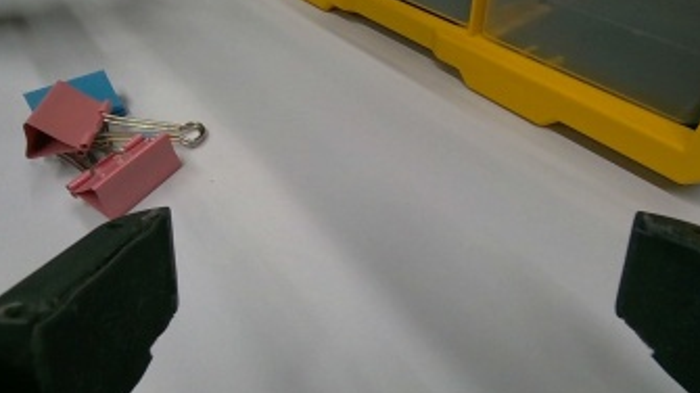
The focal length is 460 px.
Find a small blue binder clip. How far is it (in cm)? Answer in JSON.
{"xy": [95, 84], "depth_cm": 24.7}
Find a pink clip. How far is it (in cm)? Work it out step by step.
Pixel: (134, 170)
Endpoints: (90, 202), (172, 145)
Size in the image = √((172 - 90)² + (202 - 145)²) = 100 px
Actual size ≈ 4.3 cm
Depth = focal length × actual size / size in the image = 460 × 4.3 / 100 = 19.8 cm
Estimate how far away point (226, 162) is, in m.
0.221
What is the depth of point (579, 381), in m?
0.138
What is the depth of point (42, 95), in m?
0.237
